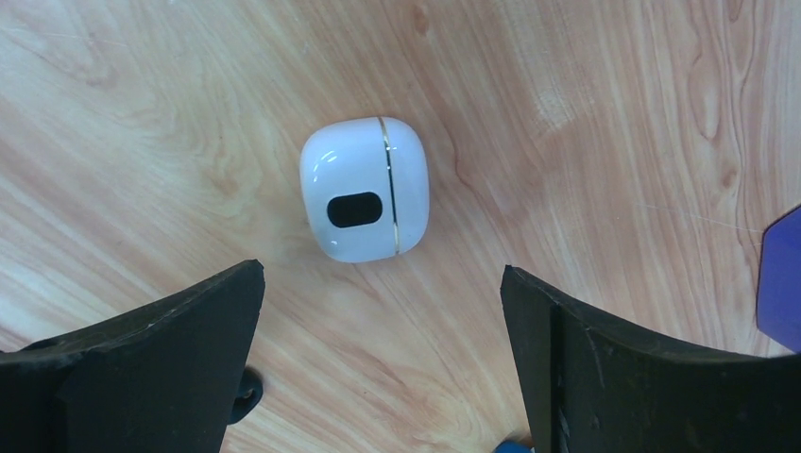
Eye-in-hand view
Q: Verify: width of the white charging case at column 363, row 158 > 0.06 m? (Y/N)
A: N
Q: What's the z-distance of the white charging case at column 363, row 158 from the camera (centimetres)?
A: 13.0
